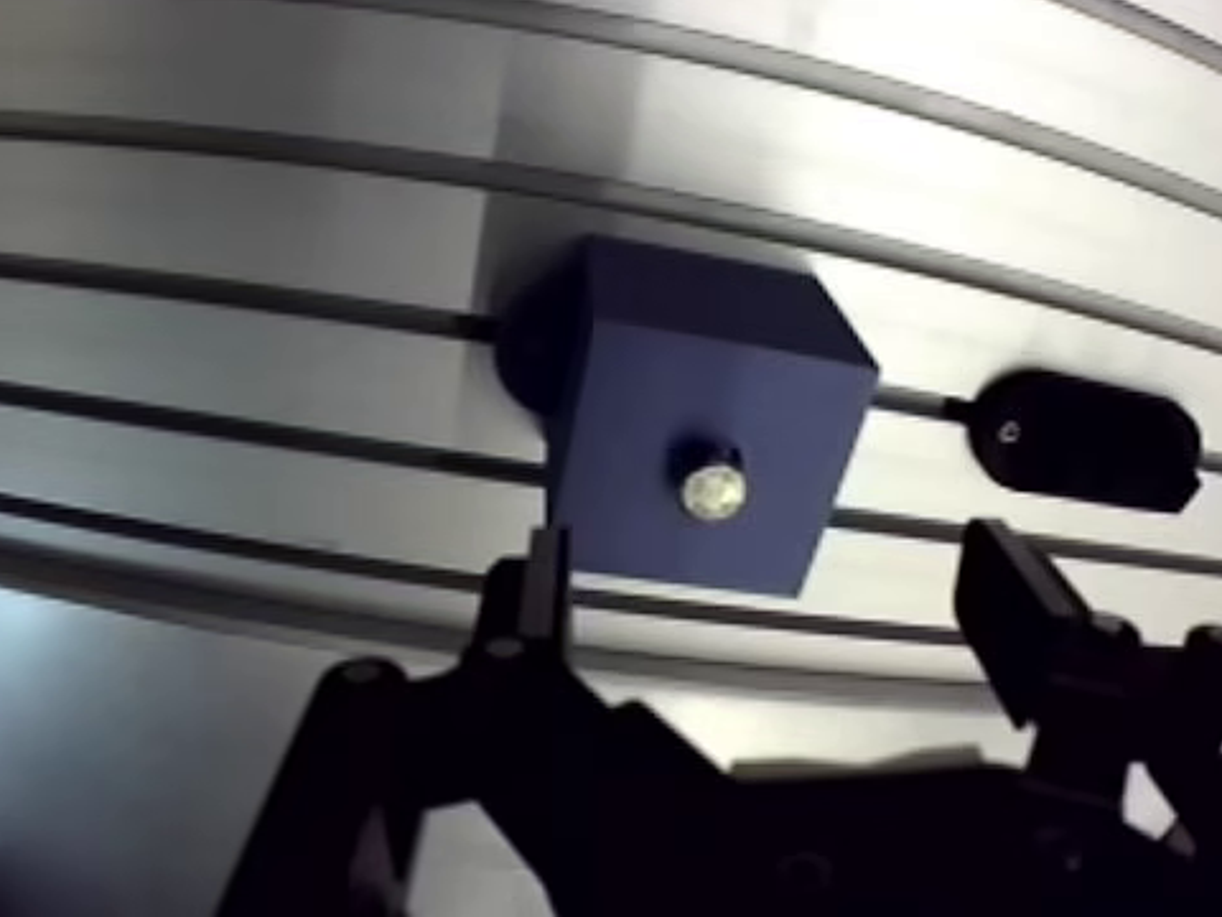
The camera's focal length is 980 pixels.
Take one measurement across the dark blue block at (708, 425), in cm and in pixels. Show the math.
True size ~ 9.5 cm
Edges: (682, 581), (736, 262)
Apparent size = sqrt((736 - 682)**2 + (581 - 262)**2) = 324 px
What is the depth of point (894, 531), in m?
0.355
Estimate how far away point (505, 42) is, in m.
0.262
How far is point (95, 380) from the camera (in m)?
0.308
